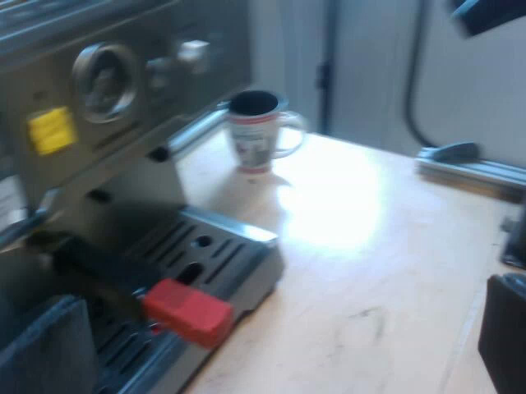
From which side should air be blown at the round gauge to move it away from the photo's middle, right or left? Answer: right
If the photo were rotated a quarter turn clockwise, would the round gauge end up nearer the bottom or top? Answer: top
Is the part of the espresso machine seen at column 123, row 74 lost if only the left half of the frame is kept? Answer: no
